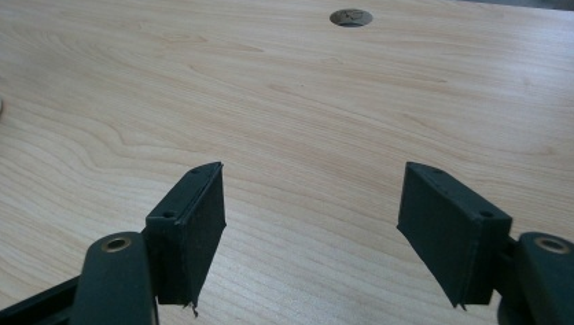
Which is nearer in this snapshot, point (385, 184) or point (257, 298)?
point (257, 298)

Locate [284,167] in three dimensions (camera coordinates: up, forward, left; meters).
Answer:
(-0.004, 0.201, 0.001)

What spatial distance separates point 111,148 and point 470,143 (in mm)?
260

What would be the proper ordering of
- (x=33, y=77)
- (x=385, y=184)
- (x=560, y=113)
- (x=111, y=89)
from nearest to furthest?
(x=385, y=184) < (x=560, y=113) < (x=111, y=89) < (x=33, y=77)

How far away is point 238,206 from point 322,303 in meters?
0.07

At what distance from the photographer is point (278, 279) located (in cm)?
15.3

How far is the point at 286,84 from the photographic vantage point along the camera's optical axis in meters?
0.27

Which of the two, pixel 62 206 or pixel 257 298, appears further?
pixel 62 206

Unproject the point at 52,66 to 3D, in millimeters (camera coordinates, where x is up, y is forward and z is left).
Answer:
(102, 315, 248)

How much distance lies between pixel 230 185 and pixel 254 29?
0.729ft

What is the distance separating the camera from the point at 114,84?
0.930 ft

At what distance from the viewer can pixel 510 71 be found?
0.26 m

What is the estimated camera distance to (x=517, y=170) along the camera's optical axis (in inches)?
7.36

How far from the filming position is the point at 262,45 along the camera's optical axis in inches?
12.35

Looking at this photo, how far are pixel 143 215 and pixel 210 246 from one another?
120 mm

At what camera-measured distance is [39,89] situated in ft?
0.94

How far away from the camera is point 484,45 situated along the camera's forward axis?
0.29 metres

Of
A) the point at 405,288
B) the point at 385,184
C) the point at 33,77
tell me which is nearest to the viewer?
the point at 405,288

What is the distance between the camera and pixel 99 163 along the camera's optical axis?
0.21 metres

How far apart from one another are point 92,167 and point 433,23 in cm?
35.3

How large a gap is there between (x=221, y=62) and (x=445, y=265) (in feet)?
0.90

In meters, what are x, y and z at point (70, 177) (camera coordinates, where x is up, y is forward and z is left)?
(-0.011, 0.209, 0.152)

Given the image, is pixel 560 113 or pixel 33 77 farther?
pixel 33 77
